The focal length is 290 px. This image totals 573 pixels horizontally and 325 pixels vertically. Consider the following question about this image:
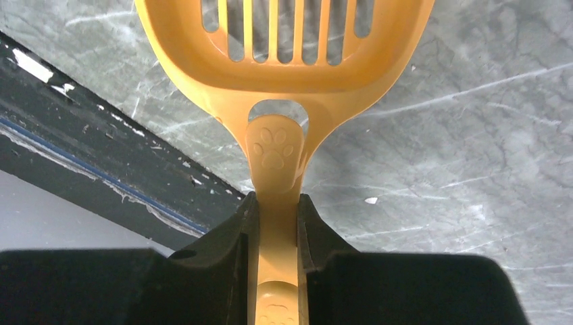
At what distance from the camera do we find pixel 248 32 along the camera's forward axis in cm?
12.6

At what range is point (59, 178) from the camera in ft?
0.73

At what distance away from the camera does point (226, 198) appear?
234 mm

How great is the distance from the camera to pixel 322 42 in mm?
130

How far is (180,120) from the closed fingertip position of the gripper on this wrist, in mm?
85

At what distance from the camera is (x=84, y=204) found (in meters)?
0.25

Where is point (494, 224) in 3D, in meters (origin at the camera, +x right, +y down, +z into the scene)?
(0.166, 0.052, 0.237)

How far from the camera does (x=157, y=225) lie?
0.26m

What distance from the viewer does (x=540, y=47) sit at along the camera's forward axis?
0.452 ft

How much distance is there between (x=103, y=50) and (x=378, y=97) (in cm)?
14.4

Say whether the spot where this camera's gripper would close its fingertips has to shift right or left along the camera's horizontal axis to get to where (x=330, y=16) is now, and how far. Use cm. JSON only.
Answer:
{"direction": "right", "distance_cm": 2.3}

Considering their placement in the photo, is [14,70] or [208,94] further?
[14,70]

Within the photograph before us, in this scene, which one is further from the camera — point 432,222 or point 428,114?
point 432,222

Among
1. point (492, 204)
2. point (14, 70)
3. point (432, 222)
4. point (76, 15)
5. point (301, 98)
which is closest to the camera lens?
point (301, 98)

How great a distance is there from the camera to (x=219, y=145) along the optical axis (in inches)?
7.73

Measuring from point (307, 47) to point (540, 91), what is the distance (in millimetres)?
126

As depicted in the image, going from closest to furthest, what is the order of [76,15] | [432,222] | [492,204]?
[76,15]
[492,204]
[432,222]

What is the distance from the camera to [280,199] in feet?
0.40

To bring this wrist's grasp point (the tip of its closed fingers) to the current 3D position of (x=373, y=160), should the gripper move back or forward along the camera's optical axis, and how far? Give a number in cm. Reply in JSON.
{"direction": "forward", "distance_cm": 4.7}

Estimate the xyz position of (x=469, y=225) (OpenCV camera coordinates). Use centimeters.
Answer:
(14.7, 5.3, 24.1)

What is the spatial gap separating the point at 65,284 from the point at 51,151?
0.23 meters

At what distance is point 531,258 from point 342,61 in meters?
0.28

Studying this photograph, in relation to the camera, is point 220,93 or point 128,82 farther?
point 128,82

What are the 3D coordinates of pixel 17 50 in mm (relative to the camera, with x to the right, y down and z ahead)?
(-147, -59, 156)

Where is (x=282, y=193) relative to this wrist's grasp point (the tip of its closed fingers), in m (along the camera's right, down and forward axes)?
(0.002, -0.006, -0.031)

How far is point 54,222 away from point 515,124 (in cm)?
37.4

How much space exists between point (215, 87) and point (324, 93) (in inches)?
1.55
